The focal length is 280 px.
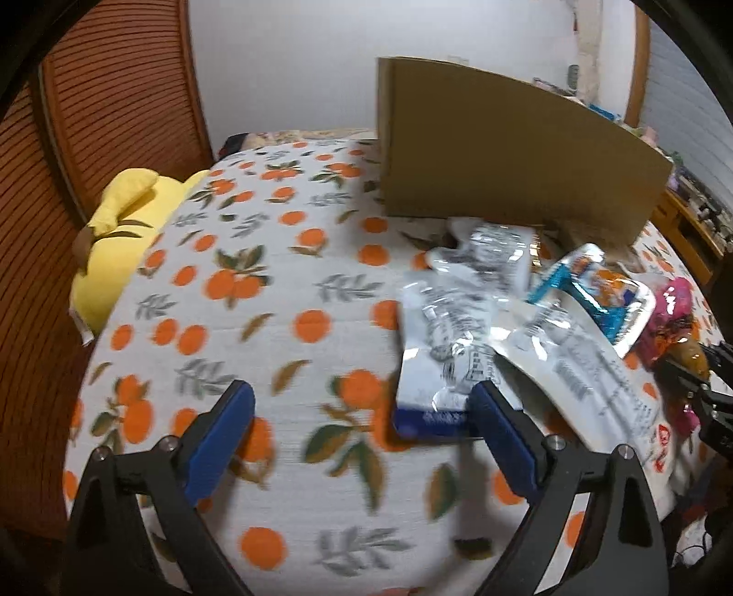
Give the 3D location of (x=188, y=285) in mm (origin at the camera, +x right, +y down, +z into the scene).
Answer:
(-122, -13, 167)

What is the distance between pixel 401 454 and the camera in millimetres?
106

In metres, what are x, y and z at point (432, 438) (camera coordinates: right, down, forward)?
(0.030, 0.058, 0.110)

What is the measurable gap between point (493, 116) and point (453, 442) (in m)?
0.19

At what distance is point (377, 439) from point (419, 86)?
191mm

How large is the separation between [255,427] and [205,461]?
0.05 metres

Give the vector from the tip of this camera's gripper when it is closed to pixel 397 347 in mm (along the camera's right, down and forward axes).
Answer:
(17, -13, 9)

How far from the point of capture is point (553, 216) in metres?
0.20

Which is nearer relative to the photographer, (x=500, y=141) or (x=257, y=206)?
(x=500, y=141)

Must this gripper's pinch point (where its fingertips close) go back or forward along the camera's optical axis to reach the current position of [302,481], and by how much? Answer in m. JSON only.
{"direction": "back", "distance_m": 0.033}

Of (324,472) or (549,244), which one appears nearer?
(324,472)

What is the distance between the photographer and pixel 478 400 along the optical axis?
0.10 m

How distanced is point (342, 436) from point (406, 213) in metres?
0.17

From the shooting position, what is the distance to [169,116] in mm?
619

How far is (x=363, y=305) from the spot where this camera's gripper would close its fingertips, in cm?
4.3

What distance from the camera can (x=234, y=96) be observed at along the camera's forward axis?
1422 mm

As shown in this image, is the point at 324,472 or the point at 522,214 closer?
the point at 324,472

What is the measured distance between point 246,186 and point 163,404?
0.23 meters

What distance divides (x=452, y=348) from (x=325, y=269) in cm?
9.3

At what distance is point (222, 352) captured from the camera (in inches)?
5.34

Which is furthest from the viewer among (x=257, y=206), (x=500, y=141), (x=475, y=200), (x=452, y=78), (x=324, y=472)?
(x=257, y=206)

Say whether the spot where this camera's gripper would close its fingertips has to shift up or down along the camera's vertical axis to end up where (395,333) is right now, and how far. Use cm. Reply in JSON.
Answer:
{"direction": "up", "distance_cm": 2.0}

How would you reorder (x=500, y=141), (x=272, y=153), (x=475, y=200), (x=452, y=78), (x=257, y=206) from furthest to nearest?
(x=272, y=153) > (x=257, y=206) > (x=475, y=200) > (x=500, y=141) > (x=452, y=78)

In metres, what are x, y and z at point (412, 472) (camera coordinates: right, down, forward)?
(0.020, 0.070, 0.101)

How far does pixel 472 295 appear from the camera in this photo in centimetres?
14.8

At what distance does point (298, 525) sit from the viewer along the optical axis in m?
0.09

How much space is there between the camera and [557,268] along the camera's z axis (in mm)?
155
